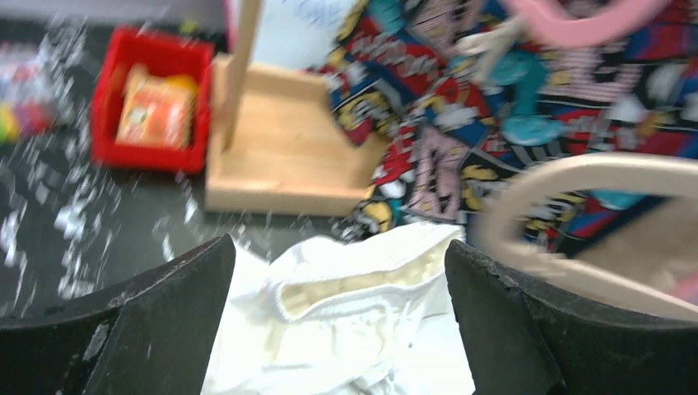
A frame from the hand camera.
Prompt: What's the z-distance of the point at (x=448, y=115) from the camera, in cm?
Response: 52.9

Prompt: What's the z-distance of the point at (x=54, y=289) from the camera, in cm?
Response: 35.7

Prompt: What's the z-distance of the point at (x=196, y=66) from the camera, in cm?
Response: 50.8

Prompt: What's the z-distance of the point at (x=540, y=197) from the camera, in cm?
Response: 16.0

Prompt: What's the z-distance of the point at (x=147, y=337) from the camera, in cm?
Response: 8.4

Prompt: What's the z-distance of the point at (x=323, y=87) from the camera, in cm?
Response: 60.4

